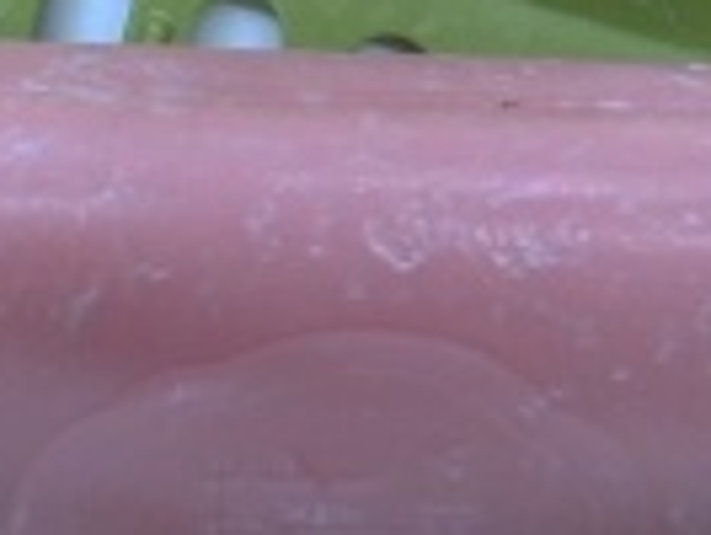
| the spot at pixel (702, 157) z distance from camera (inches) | 2.7 |
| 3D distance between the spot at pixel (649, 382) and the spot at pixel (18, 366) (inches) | 1.5 |
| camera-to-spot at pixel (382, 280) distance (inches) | 2.6 |
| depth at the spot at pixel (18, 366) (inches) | 2.7 |
